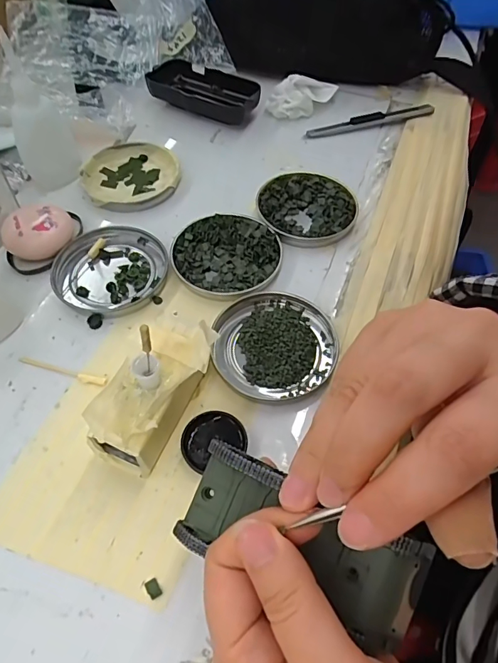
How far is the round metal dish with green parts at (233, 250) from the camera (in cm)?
32.6
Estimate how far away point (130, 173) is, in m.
0.370
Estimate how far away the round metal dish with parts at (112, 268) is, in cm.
31.8
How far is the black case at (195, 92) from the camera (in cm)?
43.6
